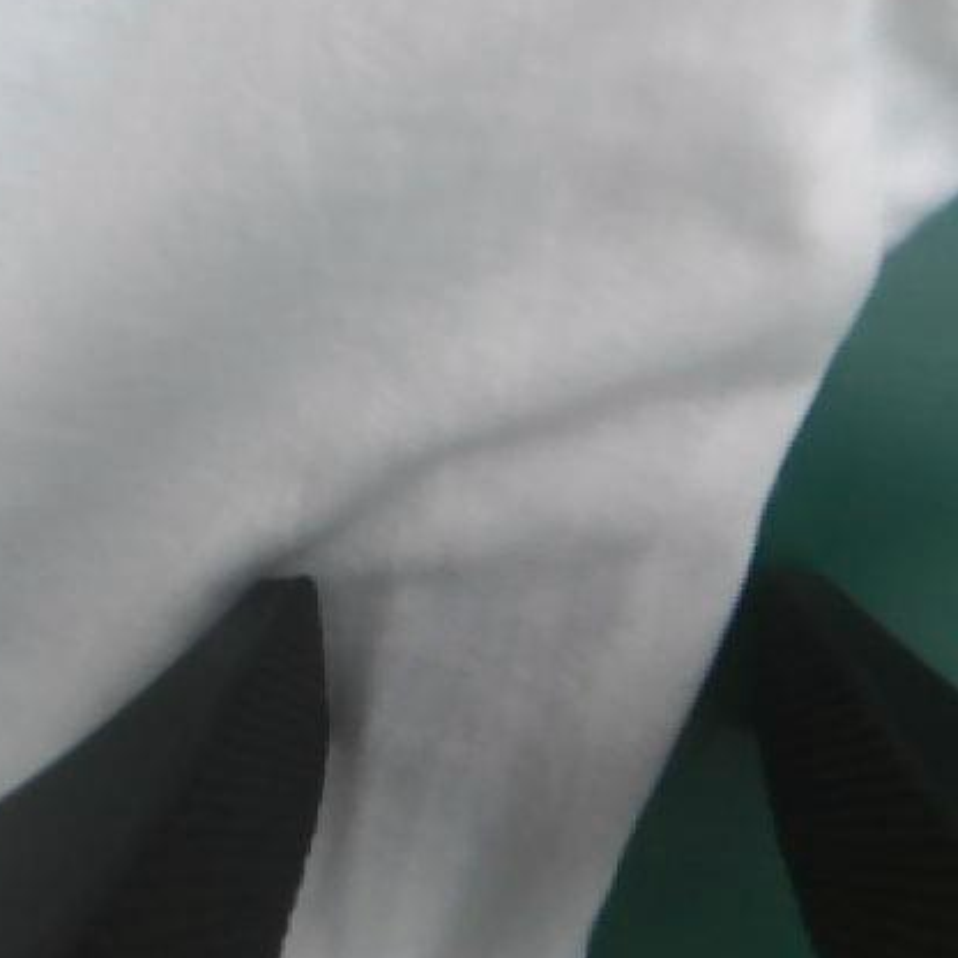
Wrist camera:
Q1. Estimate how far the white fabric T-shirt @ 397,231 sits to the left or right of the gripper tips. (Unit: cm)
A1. Around 1.2 centimeters to the left.

